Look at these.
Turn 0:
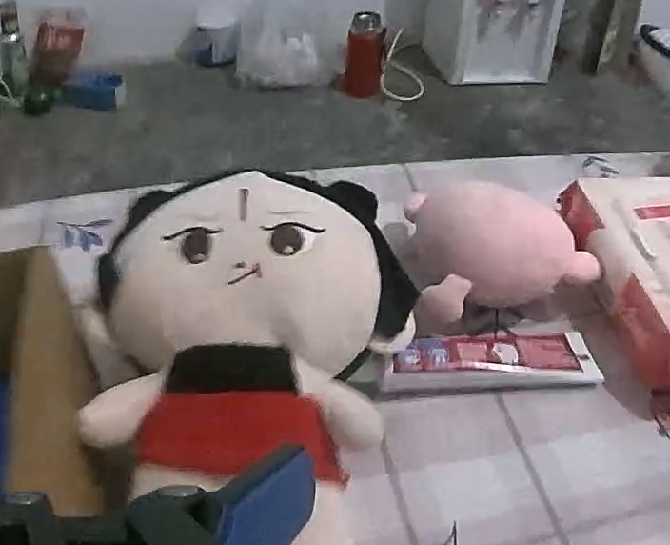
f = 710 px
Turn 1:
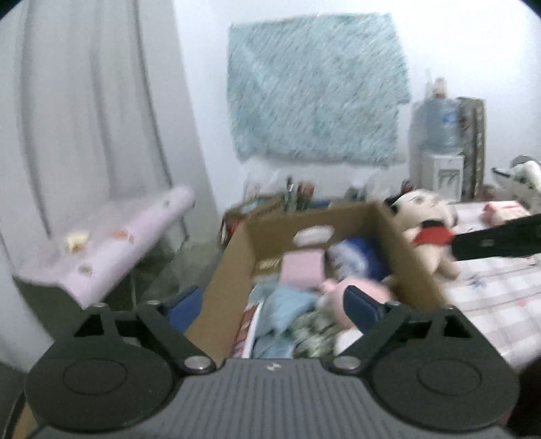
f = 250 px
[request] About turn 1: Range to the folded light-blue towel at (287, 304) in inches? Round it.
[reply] about 14 inches
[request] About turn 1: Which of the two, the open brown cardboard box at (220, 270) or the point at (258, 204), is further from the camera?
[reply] the point at (258, 204)
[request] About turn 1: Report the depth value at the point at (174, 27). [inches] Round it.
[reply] about 42 inches
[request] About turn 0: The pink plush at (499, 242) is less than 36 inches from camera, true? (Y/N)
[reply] Y
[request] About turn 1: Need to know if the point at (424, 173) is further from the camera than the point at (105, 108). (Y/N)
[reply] Y
